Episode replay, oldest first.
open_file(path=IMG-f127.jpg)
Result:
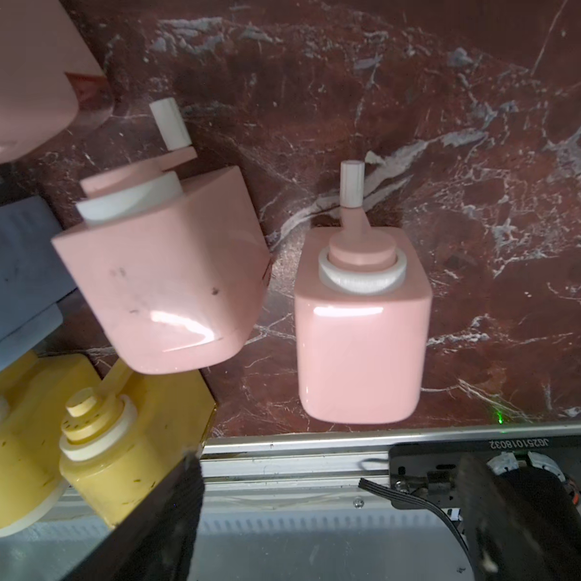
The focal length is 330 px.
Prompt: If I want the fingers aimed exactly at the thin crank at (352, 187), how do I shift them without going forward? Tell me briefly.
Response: Centering the claw on the thin crank at (352, 187) means moving it 1.0cm right and 5.7cm up.

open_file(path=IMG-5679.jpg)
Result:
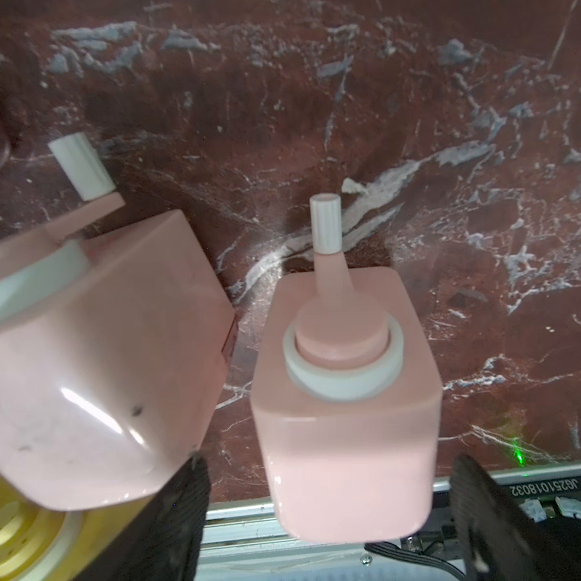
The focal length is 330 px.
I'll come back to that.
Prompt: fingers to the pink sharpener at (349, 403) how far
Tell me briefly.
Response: The separation between the fingertips and the pink sharpener at (349, 403) measures 2.5cm.

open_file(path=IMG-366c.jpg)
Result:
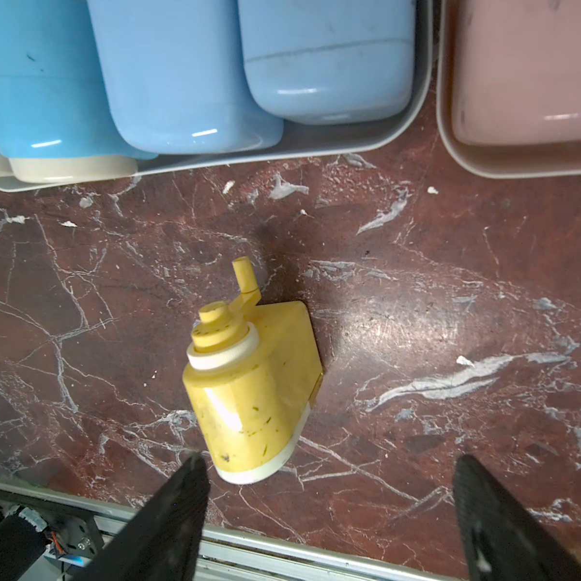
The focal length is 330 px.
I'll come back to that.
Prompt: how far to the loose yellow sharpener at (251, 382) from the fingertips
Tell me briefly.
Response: The Euclidean distance from the gripper fingertips to the loose yellow sharpener at (251, 382) is 7.1cm.

